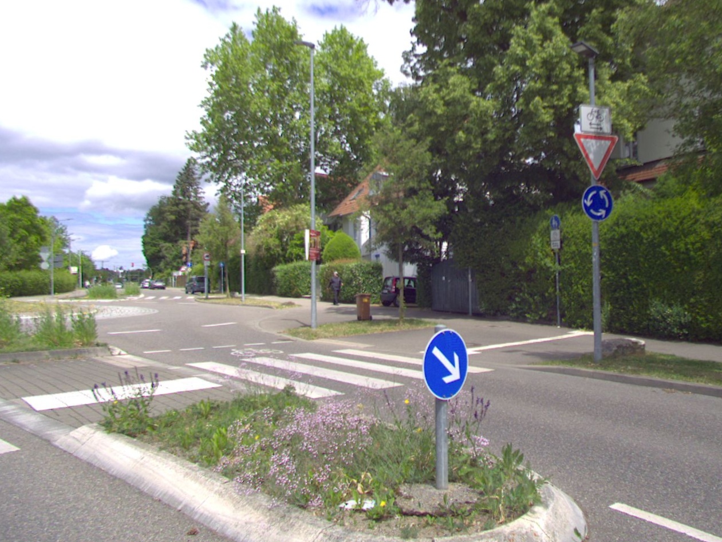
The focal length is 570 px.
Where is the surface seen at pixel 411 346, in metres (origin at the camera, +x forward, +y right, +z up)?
(12.57, 1.15, -1.61)

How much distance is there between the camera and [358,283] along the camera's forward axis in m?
29.8

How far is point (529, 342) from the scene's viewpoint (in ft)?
42.5

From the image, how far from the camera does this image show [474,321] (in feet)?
63.0

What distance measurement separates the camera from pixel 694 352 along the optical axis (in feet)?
35.5

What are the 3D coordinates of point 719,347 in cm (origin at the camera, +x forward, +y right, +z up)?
(1130, 752, -157)

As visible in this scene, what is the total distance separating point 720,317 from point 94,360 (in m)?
12.5

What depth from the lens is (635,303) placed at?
13.6 metres

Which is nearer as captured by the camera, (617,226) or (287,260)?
(617,226)

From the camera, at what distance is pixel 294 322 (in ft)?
66.3

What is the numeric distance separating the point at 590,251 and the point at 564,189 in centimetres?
468

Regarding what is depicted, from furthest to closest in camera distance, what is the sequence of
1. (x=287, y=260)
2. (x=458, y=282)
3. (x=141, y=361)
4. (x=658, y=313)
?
(x=287, y=260) > (x=458, y=282) > (x=658, y=313) > (x=141, y=361)

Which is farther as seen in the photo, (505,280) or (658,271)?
(505,280)

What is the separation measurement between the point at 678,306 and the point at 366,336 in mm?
7533

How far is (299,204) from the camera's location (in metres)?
49.8

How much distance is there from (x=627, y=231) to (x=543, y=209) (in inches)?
174

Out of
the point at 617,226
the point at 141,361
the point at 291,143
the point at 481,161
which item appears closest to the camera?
the point at 141,361

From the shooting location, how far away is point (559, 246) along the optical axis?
1625 centimetres

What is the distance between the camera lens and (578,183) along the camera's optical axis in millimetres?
18215

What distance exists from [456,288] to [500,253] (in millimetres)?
3777

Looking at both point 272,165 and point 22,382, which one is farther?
point 272,165

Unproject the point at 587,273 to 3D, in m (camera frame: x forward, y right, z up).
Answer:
(15.09, 6.21, -0.08)

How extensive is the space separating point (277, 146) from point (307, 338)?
39.9 metres
